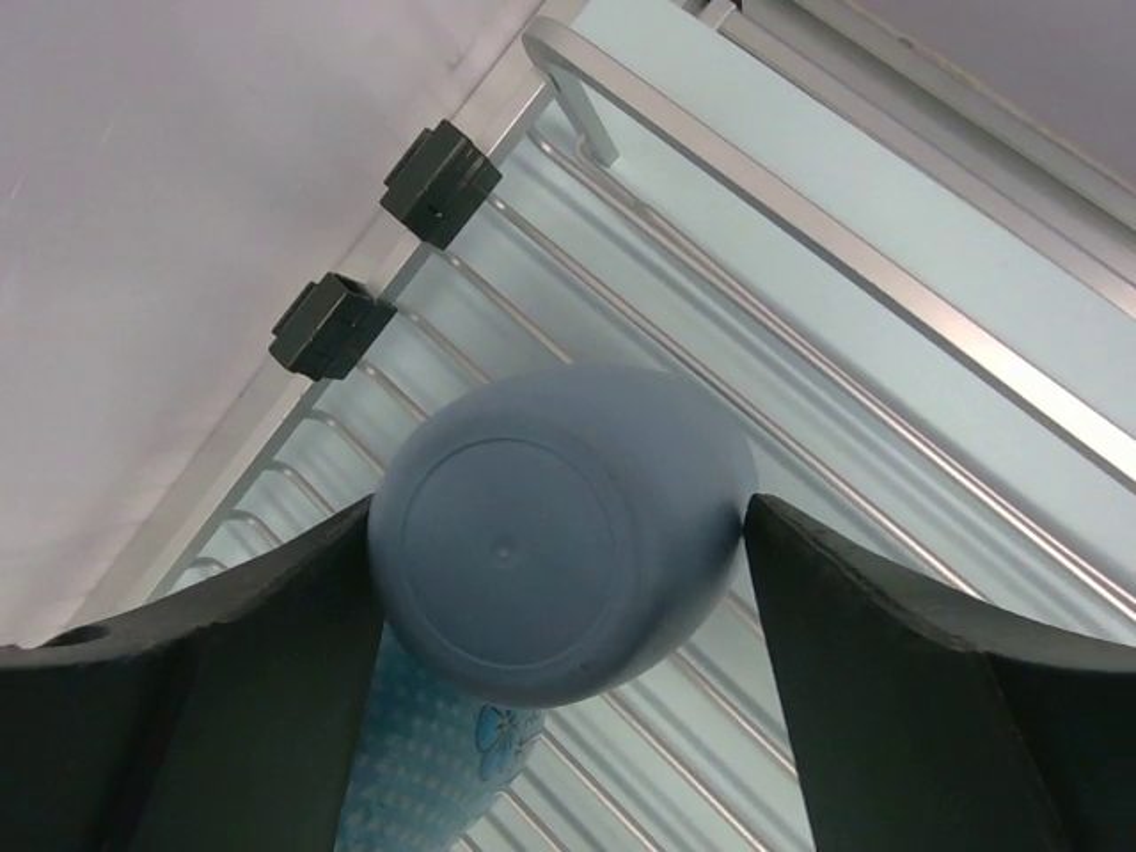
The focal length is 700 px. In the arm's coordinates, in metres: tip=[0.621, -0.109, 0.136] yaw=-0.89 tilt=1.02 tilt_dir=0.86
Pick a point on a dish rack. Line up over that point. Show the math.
Dish rack: at (909, 315)
Going straight down, the gripper lands at: (570, 508)
Error right in the image ≈ 0.072 m
Error up in the image ≈ 0.041 m
Image right, in the arm's axes = (cos(yaw), sin(yaw)) = (cos(-0.89), sin(-0.89)) = (0.629, -0.777)
Image up, in the arm's axes = (-sin(yaw), cos(yaw)) = (0.777, 0.629)
Move = error right × image right + error up × image up = 0.072 × (0.629, -0.777) + 0.041 × (0.777, 0.629) = (0.077, -0.030) m
Goal = tip + move = (0.621, -0.109) + (0.077, -0.030) = (0.698, -0.139) m
Length of the move = √(0.077² + (-0.030)²) = 0.083 m
Already lined up (within 0.02 m)? 0.083 ≥ 0.02, so no
